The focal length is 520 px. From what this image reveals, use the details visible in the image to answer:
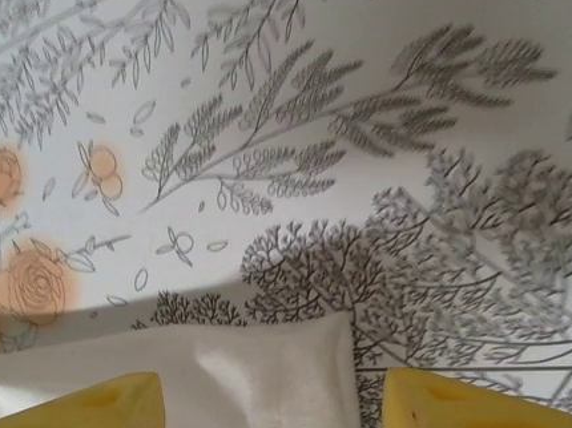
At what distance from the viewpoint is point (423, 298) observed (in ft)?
0.418

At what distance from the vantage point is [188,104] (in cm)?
14.4

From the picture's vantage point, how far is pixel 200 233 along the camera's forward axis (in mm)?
148

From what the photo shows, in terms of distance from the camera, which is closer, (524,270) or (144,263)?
(524,270)

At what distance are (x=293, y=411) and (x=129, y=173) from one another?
0.082 metres

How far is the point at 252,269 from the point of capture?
14.3cm

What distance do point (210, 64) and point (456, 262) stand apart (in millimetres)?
82

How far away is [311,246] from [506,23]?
0.069 metres

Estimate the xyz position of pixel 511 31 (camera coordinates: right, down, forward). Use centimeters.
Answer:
(4.9, -4.0, 11.3)

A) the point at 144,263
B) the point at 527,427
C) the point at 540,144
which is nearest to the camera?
the point at 527,427

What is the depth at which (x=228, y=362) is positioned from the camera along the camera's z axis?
0.452ft

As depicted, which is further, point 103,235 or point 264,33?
point 103,235

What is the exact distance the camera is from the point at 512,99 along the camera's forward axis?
0.375ft

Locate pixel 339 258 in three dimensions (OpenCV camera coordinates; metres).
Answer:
(0.014, 0.011, 0.134)

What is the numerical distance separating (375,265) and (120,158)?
8.2 cm

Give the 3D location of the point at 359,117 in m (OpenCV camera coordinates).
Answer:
(0.018, -0.024, 0.127)

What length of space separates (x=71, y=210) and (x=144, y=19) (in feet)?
0.212

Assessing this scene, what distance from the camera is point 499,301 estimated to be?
0.121 meters

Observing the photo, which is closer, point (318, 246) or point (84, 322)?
point (318, 246)

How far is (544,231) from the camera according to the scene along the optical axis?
116 mm

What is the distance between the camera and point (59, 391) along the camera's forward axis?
156mm

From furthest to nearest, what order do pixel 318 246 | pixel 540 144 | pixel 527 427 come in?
pixel 318 246 → pixel 540 144 → pixel 527 427

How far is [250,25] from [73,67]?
0.201 ft
